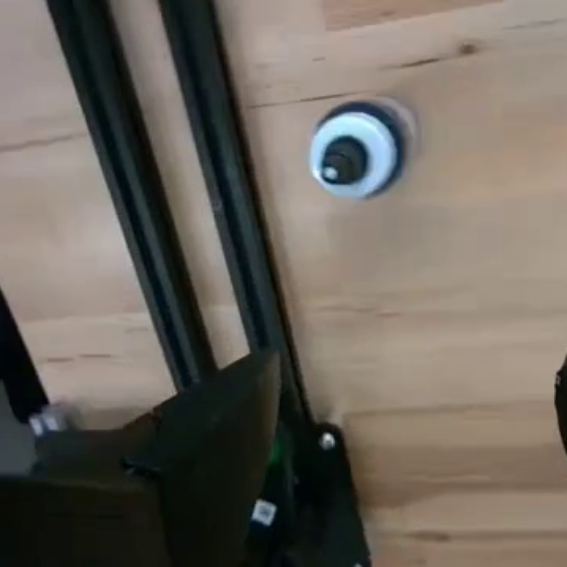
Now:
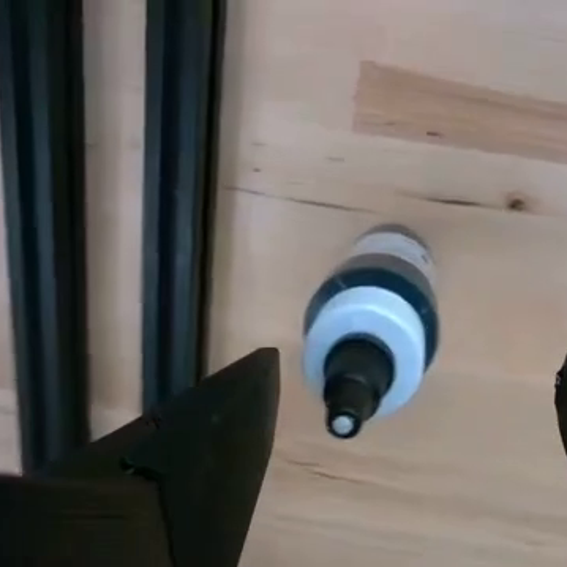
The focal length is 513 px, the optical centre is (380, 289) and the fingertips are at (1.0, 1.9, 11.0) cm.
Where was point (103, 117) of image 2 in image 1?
[147, 83]
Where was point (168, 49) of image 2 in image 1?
[176, 12]
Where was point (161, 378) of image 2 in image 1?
[244, 272]
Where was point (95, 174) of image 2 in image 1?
[154, 128]
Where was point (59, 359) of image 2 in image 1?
[169, 276]
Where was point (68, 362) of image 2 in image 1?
[176, 277]
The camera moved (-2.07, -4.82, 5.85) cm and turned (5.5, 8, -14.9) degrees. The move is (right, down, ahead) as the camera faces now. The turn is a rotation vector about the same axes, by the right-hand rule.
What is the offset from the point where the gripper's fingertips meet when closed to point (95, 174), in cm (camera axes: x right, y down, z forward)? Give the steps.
Match in image 1: (154, 128)
Lens distortion: small
With the camera's turn undone = (154, 128) rotated by (-5.5, -8, 14.9) degrees = (118, 108)
Parallax in y = 108 − 174 = -66 px
Pixels from centre = 108 − 289 = -181 px
Depth = (focal length × move down − pixels from centre × move ahead) / parallax = (513 × (-4.82) − (-181) × 5.85) / (-66) = (-2472.66 − (-1058.85)) / (-66) = -1413.81 / (-66) = 21.4 cm
Right of the camera ≈ -12.0 cm
Down from the camera ≈ -4.9 cm
Offset = (right, down, depth) − fingertips = (-12.0, -4.9, 21.4) − (1.0, 1.9, 11.0) = (-13.0, -6.8, 10.4) cm
Would closing now pinch that exact spot? no
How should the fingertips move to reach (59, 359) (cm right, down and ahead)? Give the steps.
Match in image 1: (169, 276)
Lens distortion: small
With the camera's turn undone = (169, 276) rotated by (-5.5, -8, 14.9) degrees = (86, 258)
Parallax in y = 258 − 359 = -101 px
Pixels from centre = 258 − 289 = -31 px
Depth = (focal length × move down − pixels from centre × move ahead) / parallax = (513 × (-4.82) − (-31) × 5.85) / (-101) = (-2472.66 − (-181.35)) / (-101) = -2291.31 / (-101) = 22.7 cm
Right of the camera ≈ -14.4 cm
Down from the camera ≈ 3.1 cm
Offset = (right, down, depth) − fingertips = (-14.4, 3.1, 22.7) − (1.0, 1.9, 11.0) = (-15.4, 1.2, 11.7) cm
Would closing now pinch that exact spot? no
